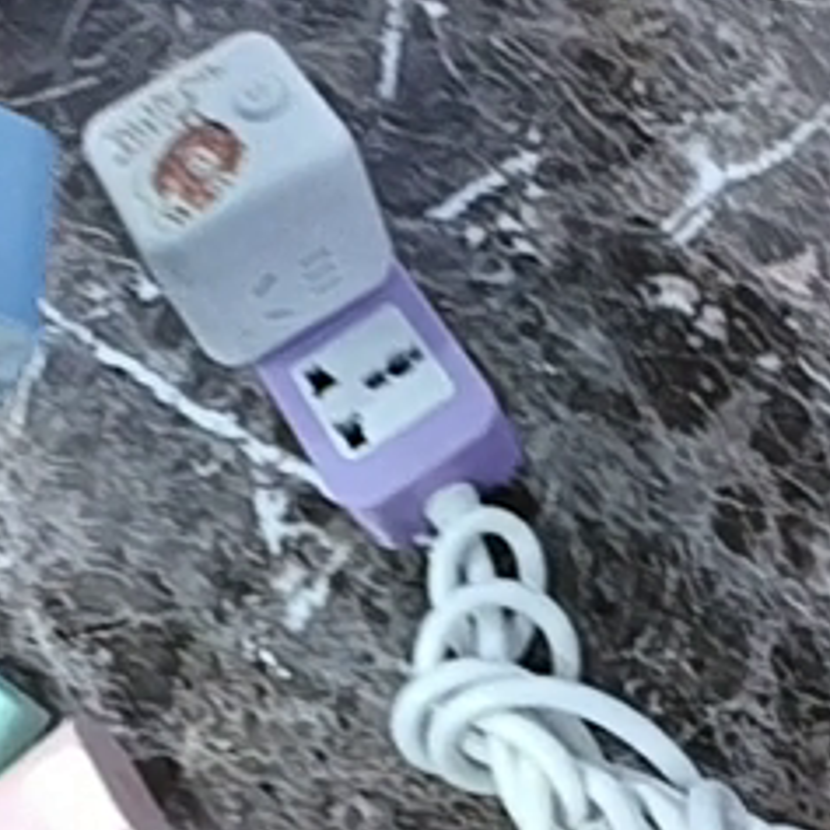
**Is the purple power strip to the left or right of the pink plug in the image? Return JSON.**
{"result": "right"}

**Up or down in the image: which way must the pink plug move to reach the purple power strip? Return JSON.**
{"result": "up"}

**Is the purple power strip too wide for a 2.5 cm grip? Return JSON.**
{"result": true}

